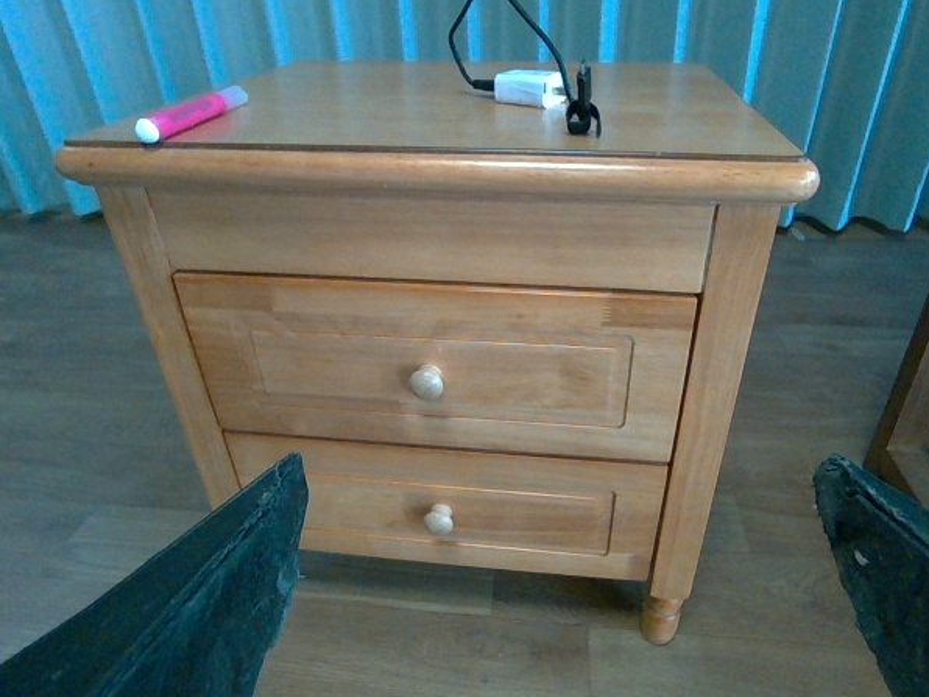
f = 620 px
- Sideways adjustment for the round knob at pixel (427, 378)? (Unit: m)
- left 0.061 meters
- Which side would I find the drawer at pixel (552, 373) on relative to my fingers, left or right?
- right
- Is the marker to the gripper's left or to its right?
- left
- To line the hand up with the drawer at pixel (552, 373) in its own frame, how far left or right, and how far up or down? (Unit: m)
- right 0.029 meters, down 0.183 meters
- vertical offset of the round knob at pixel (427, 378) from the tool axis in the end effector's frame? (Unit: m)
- down 0.185 meters
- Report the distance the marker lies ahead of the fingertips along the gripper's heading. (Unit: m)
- 0.354 meters
